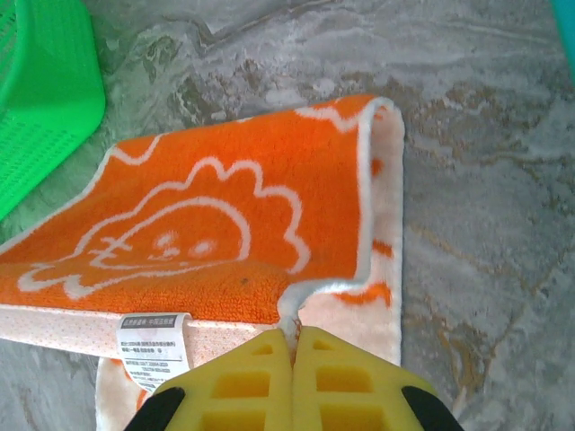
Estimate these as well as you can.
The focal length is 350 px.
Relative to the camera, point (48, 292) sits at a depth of 14.3 cm.
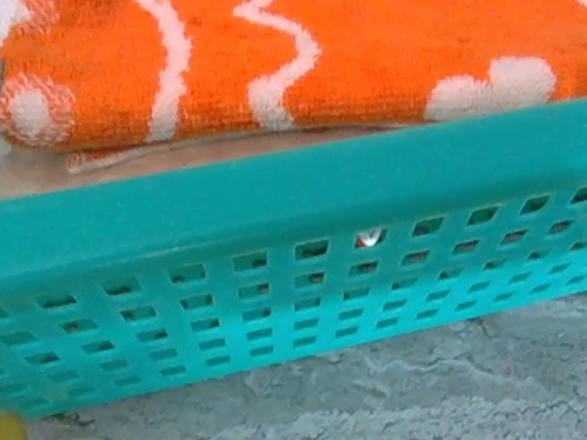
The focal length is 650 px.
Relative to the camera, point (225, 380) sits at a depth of 17.8 cm.
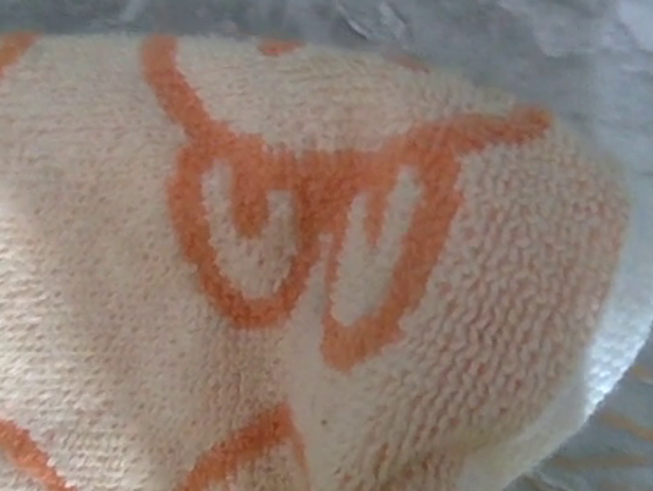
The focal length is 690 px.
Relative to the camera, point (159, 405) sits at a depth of 9.1 cm.
